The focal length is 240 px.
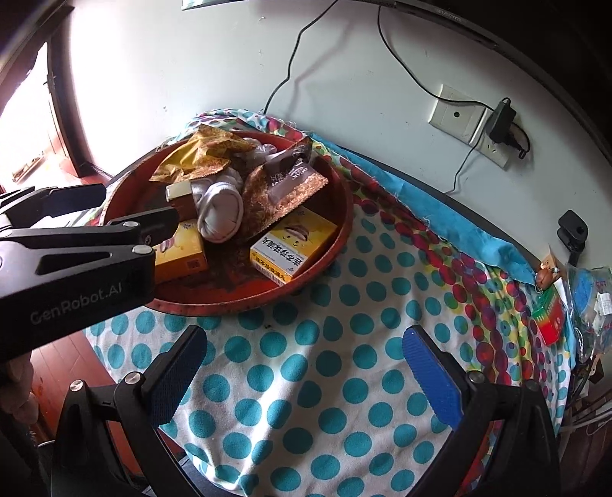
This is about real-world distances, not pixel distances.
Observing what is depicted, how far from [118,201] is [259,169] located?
20.4 centimetres

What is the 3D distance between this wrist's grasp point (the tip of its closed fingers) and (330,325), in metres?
0.092

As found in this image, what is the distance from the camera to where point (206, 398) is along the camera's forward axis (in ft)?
0.522

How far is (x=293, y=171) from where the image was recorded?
24.3cm

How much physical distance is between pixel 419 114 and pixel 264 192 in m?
0.315

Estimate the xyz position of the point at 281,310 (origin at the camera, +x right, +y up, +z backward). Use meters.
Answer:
(-0.023, -0.048, -0.218)

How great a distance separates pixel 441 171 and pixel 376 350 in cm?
36.7

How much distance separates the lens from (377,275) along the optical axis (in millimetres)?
258

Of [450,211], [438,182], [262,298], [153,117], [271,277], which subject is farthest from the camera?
[153,117]

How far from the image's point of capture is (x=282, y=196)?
0.241 m

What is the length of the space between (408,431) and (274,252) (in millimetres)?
214

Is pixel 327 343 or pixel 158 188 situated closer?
pixel 327 343

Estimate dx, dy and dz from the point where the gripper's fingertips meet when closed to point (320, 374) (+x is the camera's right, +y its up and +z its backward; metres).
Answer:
(0.012, -0.063, -0.057)

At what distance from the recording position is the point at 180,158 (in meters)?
0.277

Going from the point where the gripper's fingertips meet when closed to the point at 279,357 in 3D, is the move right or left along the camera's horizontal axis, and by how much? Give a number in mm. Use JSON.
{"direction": "left", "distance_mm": 23}

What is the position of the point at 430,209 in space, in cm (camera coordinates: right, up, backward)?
(21.1, 8.4, -35.1)

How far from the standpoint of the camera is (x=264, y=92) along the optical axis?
41.4 centimetres

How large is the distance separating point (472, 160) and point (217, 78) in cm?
59.1

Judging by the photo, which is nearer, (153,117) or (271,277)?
(271,277)

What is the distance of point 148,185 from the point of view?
29.5cm

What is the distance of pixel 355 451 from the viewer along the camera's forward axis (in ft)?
0.480

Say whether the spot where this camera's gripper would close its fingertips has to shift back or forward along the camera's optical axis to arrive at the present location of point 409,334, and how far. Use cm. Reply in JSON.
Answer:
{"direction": "back", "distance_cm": 2.7}

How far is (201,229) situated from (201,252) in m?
0.029

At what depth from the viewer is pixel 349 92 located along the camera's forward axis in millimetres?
353

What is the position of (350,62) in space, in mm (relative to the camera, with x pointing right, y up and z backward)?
(82, 351, -305)

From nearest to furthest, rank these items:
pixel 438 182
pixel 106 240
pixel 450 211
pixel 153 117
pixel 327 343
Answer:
pixel 106 240 → pixel 327 343 → pixel 450 211 → pixel 438 182 → pixel 153 117

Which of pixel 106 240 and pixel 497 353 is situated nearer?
pixel 106 240
